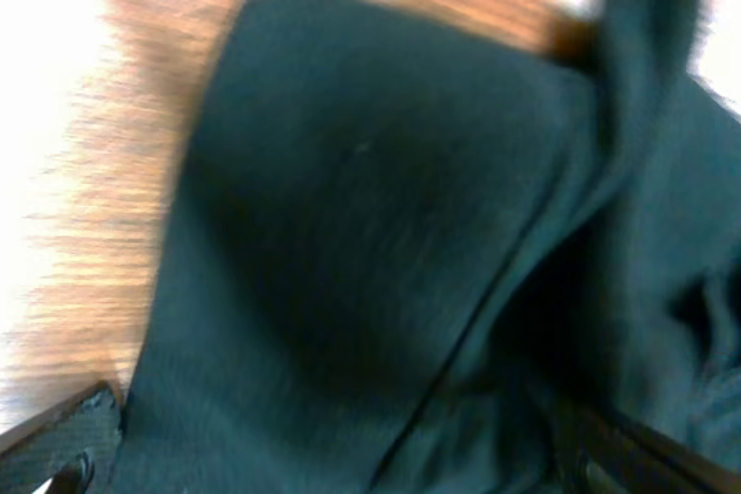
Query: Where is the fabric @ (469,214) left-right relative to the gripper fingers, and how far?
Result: Right 0.030 m
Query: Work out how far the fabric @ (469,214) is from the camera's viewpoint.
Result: 0.097 m
